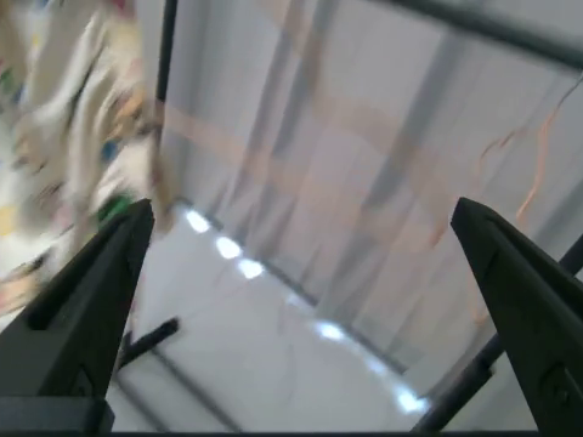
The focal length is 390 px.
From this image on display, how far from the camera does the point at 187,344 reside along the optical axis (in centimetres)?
131.5

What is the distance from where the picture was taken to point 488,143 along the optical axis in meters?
1.060

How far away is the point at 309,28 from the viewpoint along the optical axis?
1.217 meters

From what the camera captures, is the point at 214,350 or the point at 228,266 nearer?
the point at 214,350

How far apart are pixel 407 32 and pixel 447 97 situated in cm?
20.0

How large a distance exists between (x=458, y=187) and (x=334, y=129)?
1.402 ft

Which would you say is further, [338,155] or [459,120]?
[338,155]

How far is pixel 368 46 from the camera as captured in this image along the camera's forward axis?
112.7cm

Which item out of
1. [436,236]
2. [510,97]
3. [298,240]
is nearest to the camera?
[510,97]

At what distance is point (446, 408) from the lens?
0.602 meters

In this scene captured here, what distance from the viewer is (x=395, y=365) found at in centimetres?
147.1

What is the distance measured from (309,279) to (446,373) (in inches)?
23.53

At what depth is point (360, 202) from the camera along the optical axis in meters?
1.410

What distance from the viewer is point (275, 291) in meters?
1.632

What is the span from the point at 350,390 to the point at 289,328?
30.4 centimetres

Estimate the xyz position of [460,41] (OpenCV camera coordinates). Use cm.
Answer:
(40.2, -42.1, 95.9)

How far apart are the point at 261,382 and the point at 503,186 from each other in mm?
930

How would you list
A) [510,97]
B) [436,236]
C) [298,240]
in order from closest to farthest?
1. [510,97]
2. [436,236]
3. [298,240]

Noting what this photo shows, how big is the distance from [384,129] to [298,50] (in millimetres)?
380

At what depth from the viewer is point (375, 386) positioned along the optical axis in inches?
55.27

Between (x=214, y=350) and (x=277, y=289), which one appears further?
(x=277, y=289)

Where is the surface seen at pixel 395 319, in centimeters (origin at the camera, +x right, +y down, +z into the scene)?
(37.6, 37.0, 146.3)

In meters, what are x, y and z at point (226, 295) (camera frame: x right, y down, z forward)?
(-0.257, 0.303, 1.545)
